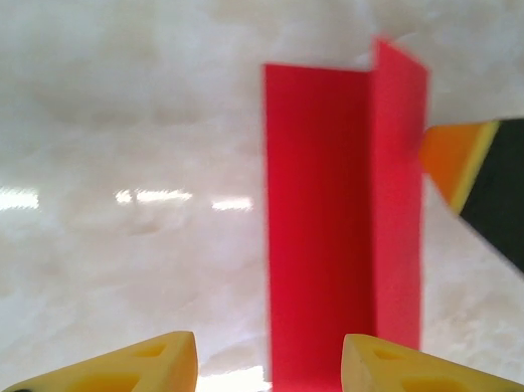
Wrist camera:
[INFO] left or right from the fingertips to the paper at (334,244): right
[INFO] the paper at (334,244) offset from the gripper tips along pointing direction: 0.102 meters
